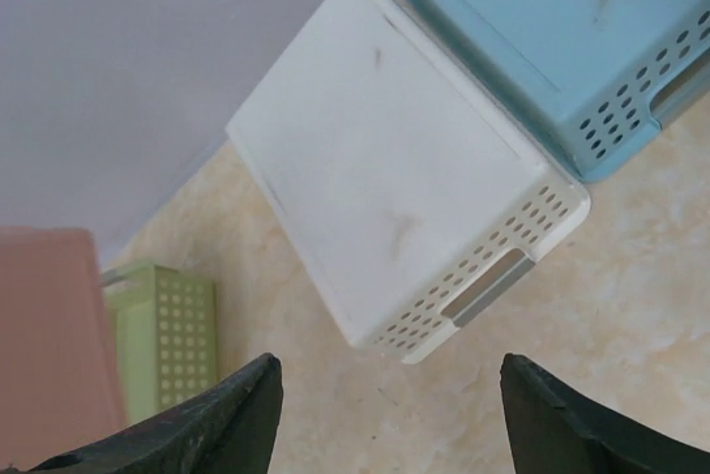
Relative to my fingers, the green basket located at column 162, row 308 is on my left.
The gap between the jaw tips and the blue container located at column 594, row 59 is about 0.261 m.
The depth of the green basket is 0.516 m.
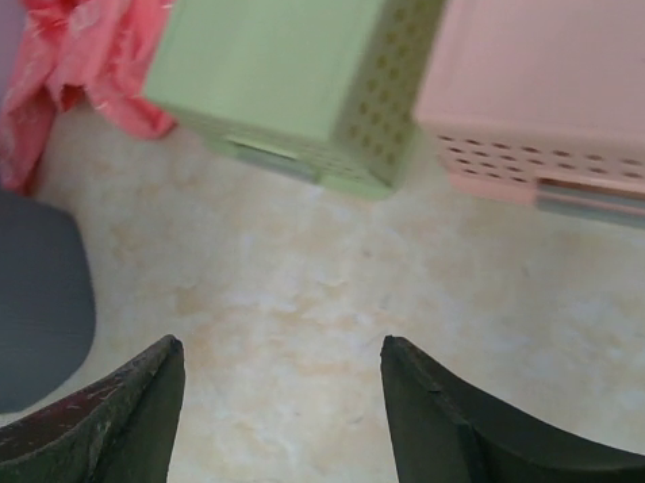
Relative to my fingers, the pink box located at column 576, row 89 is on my right.
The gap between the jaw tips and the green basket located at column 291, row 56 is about 0.238 m.
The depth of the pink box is 0.231 m.
